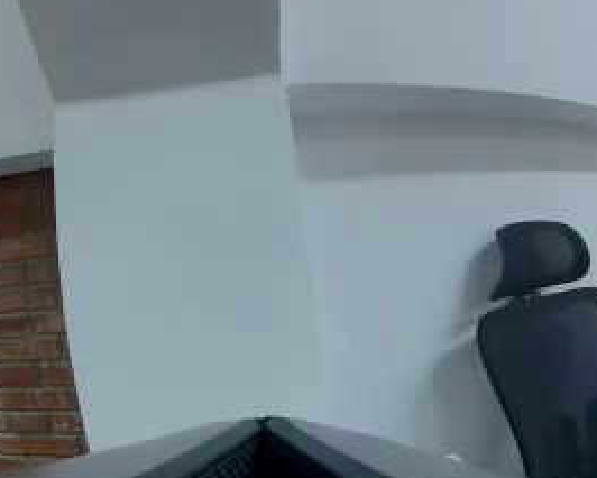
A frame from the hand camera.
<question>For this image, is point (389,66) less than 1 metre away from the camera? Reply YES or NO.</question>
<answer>YES</answer>
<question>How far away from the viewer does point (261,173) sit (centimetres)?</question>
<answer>Close to 54 centimetres.</answer>
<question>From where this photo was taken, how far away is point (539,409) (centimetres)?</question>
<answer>Close to 62 centimetres.</answer>
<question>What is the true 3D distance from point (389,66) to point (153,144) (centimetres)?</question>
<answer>It comes to 47 centimetres.</answer>
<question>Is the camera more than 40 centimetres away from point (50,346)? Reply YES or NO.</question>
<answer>YES</answer>
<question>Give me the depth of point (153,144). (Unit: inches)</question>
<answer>Somewhere near 20 inches.</answer>
